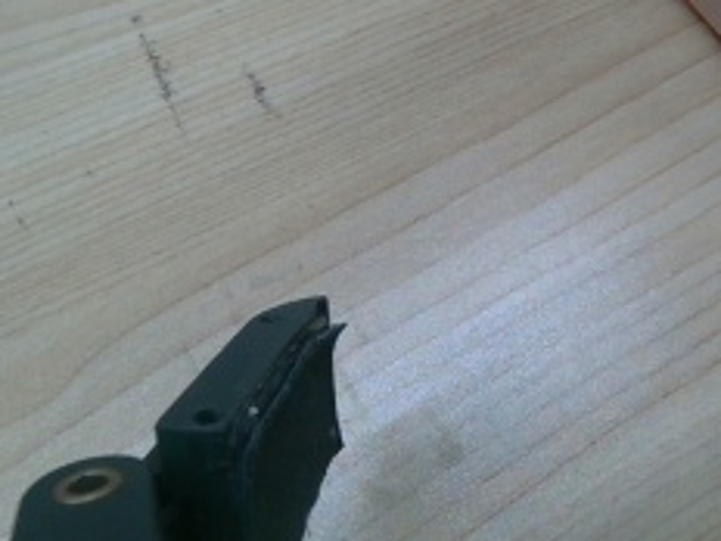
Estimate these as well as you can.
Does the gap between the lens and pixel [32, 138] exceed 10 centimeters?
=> Yes.
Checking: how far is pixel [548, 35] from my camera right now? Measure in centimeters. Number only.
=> 17.2
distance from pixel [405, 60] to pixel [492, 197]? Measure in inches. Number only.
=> 1.8
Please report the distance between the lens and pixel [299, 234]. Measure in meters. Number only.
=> 0.162
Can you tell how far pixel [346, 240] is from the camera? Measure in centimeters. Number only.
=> 15.9
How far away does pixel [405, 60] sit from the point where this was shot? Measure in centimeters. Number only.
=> 17.6
